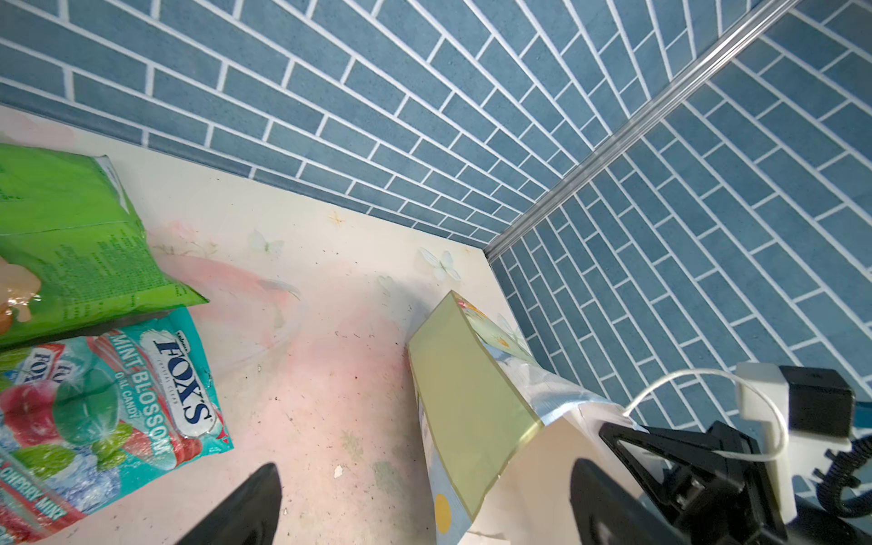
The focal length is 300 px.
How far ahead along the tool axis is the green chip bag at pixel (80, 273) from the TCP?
14.9 centimeters
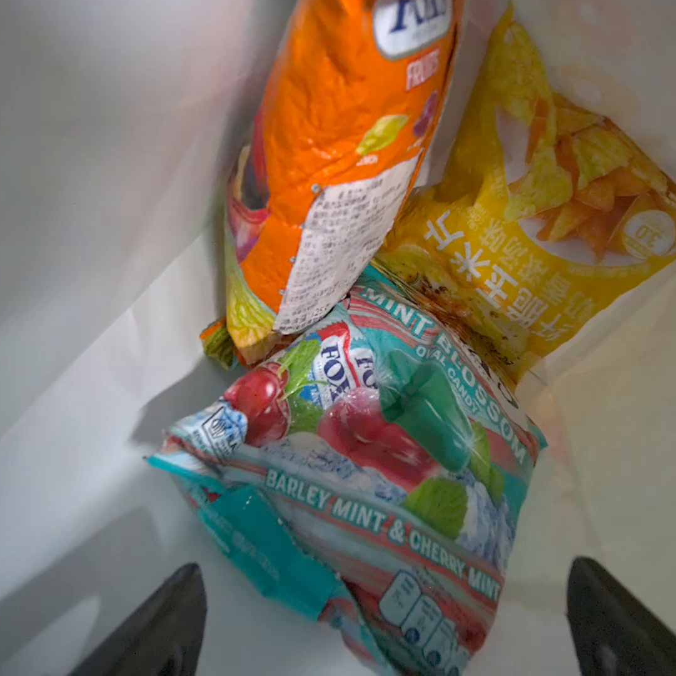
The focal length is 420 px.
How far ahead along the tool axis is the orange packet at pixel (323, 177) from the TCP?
5.9 centimeters
